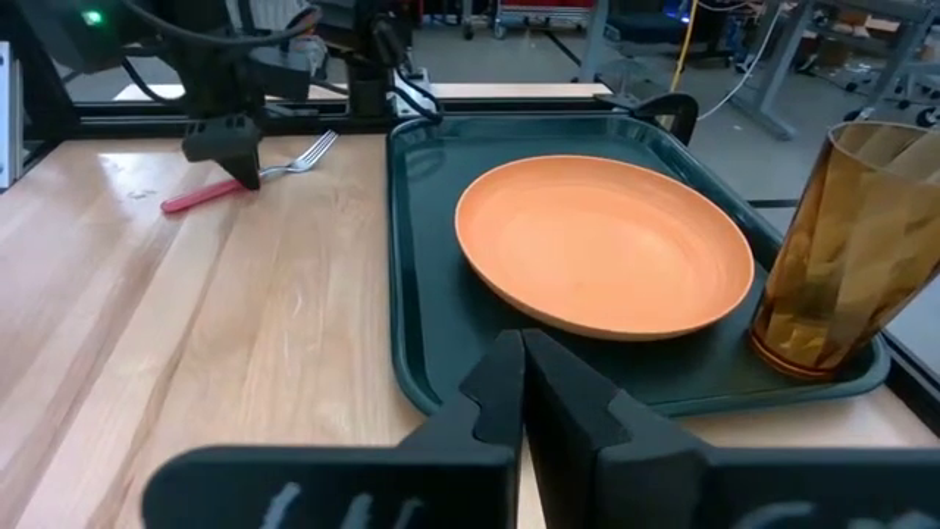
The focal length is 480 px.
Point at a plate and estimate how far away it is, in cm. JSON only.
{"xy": [598, 244], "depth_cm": 43.1}
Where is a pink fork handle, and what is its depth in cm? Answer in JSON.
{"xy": [181, 203], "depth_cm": 44.5}
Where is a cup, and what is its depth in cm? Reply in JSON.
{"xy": [857, 263], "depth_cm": 26.9}
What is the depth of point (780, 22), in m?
2.906
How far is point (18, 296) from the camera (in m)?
0.349
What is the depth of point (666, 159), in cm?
55.7
